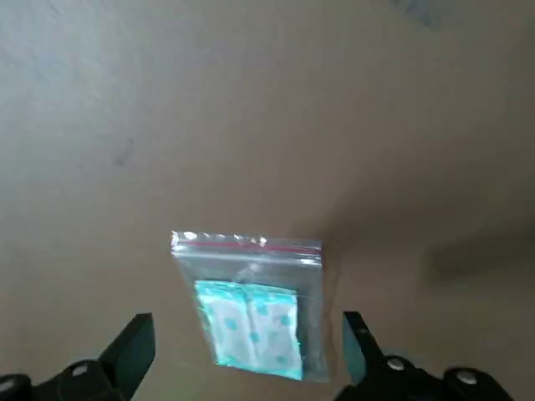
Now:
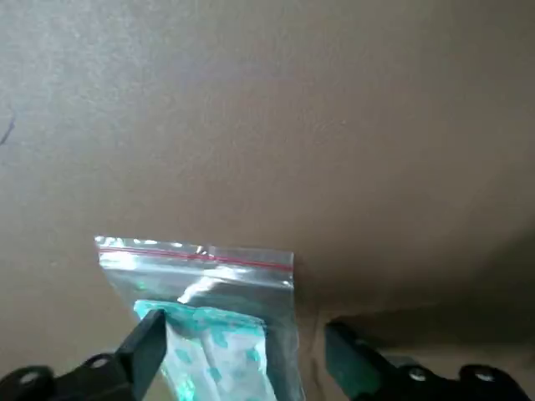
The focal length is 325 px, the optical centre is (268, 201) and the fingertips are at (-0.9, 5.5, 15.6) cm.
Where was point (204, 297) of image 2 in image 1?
[252, 276]
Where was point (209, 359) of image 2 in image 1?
[252, 325]
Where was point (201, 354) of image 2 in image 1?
[245, 321]
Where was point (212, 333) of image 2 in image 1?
[256, 304]
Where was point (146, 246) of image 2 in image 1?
[210, 239]
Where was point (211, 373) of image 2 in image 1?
[251, 337]
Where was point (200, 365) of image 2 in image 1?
[243, 330]
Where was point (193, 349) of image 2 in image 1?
[239, 317]
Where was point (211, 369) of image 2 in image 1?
[252, 333]
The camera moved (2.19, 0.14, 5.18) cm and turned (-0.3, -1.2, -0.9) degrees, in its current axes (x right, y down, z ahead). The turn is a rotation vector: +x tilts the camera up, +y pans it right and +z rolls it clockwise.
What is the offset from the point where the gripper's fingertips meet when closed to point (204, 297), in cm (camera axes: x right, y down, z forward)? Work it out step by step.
Match in image 1: (252, 276)
Lens distortion: small
With the camera's turn undone = (252, 276) rotated by (0.3, 1.2, 0.9) degrees = (258, 274)
Shift in x = 258 - 204 = 54 px
Pixels from centre = 258 - 268 = -10 px
Depth = (focal length * move right - pixels from centre * move ahead) / shift = (325 * 2.19 - (-10) * 5.18) / 54 = (711.75 - (-51.8)) / 54 = 763.55 / 54 = 14.1 cm
Right of the camera = (x - centre x) * depth / focal length = (204 - 268) * 14.1 / 325 = -2.8 cm
Down from the camera = (y - centre y) * depth / focal length = (297 - 201) * 14.1 / 325 = 4.2 cm
From the fingertips = (right, down, depth) - fingertips = (-2.8, 4.2, 14.1) - (-0.9, 5.5, 15.6) = (-1.9, -1.3, -1.5) cm
Would the fingertips close on that exact spot? maybe
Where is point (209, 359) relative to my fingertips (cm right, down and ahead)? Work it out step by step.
Match in image 1: (252, 325)
Lens distortion: small
With the camera's turn undone = (252, 325) rotated by (0.3, 1.2, 0.9) degrees = (257, 323)
Shift in x = 257 - 209 = 48 px
Pixels from centre = 257 - 268 = -11 px
Depth = (focal length * move right - pixels from centre * move ahead) / shift = (325 * 2.19 - (-11) * 5.18) / 48 = (711.75 - (-56.98)) / 48 = 768.73 / 48 = 16.0 cm
Right of the camera = (x - centre x) * depth / focal length = (209 - 268) * 16.0 / 325 = -2.9 cm
Down from the camera = (y - centre y) * depth / focal length = (359 - 201) * 16.0 / 325 = 7.8 cm
From the fingertips = (right, down, depth) - fingertips = (-2.9, 7.8, 16.0) - (-0.9, 5.5, 15.6) = (-2.0, 2.3, 0.4) cm
Would the fingertips close on that exact spot? no
